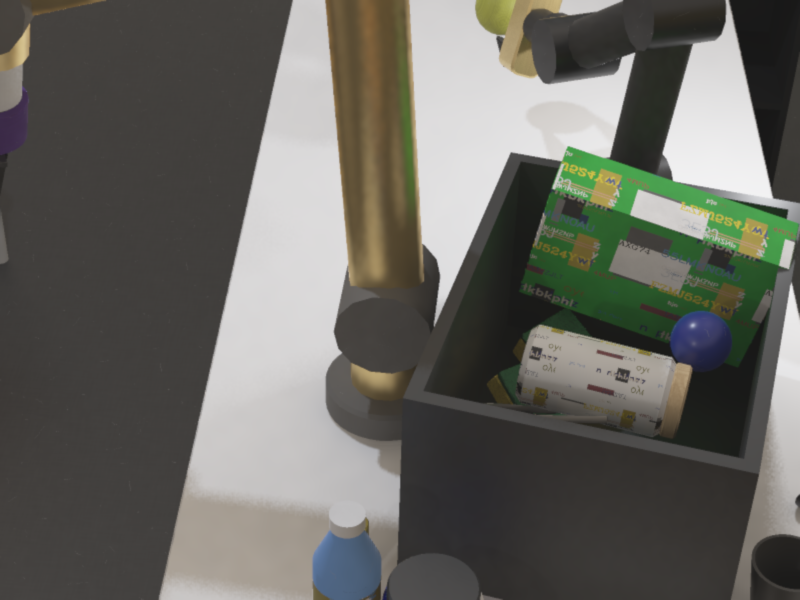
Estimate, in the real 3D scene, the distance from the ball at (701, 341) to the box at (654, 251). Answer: Approx. 12 centimeters
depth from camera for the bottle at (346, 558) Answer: Approx. 132 centimeters
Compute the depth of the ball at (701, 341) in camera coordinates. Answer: Approx. 148 centimeters
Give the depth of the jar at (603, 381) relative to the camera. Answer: Approx. 146 centimeters
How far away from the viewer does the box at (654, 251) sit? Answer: Approx. 156 centimeters
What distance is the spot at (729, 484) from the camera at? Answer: Approx. 132 centimeters
